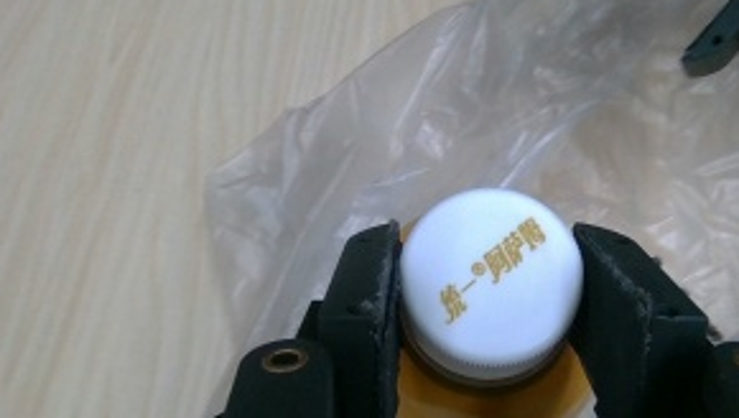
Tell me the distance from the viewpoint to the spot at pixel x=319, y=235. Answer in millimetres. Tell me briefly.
265 millimetres, roughly.
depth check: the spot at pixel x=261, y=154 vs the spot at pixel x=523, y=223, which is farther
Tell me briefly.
The farther one is the spot at pixel x=261, y=154.
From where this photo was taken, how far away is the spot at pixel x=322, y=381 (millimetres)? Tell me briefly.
Estimated at 65 millimetres.
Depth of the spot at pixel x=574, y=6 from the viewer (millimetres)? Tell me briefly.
Somewhere near 285 millimetres.
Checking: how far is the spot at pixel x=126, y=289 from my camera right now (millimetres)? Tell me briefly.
282 millimetres or so.
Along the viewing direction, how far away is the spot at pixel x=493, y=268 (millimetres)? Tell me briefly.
90 millimetres.
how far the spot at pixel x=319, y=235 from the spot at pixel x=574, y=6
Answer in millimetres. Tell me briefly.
About 179 millimetres, straight-line.
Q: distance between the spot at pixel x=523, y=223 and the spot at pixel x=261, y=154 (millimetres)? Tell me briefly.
Somewhere around 214 millimetres.
